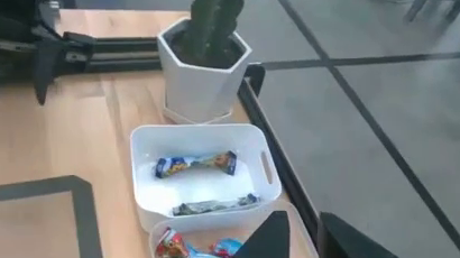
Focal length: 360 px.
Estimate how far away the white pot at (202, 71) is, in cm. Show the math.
True span ≈ 12.8 cm
Opposite edges: (163, 71), (245, 71)
Span in pixels = 245 - 163 = 82 px
Depth = focal length * true span / span in pixels = 360 * 12.8 / 82 = 56.2 cm
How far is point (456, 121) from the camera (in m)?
2.476
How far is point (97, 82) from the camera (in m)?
0.644
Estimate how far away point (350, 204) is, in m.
1.778
